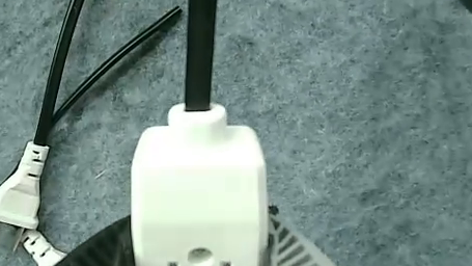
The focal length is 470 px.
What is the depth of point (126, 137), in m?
0.219
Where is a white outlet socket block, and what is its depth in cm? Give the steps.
Position in the image: (198, 211)
Edge pixels: (131, 218), (268, 218)
Apparent span = 268 − 131 = 137 px
Physical span ≈ 3.2 cm
Distance = focal length × physical span ÷ apparent span = 470 × 3.2 ÷ 137 = 11.0 cm
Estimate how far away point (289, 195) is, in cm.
21.5
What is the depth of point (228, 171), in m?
0.107
